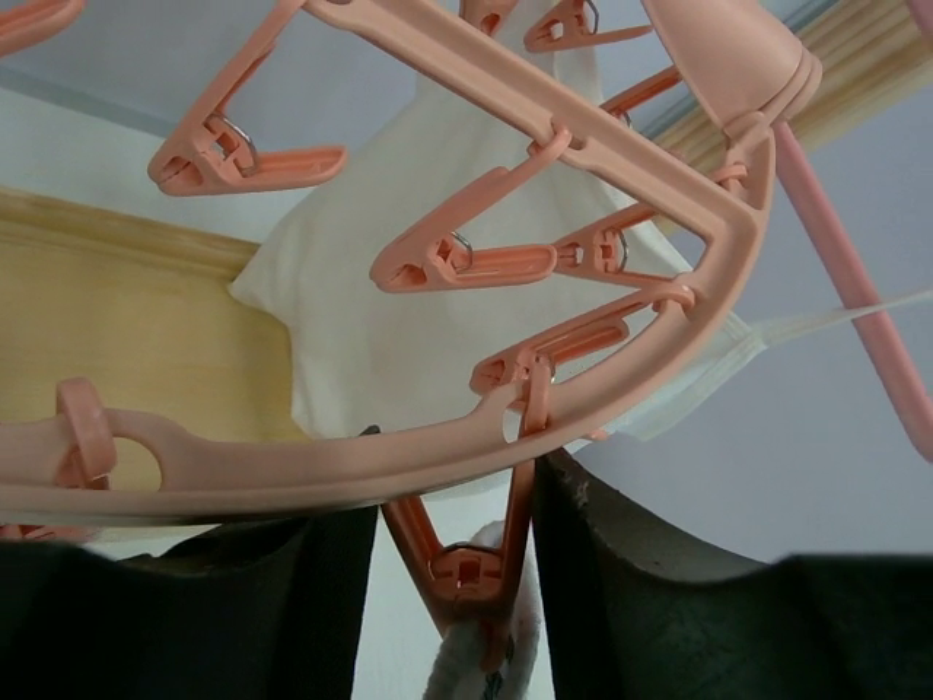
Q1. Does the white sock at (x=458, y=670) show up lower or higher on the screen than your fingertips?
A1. lower

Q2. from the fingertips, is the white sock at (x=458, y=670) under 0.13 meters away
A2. yes

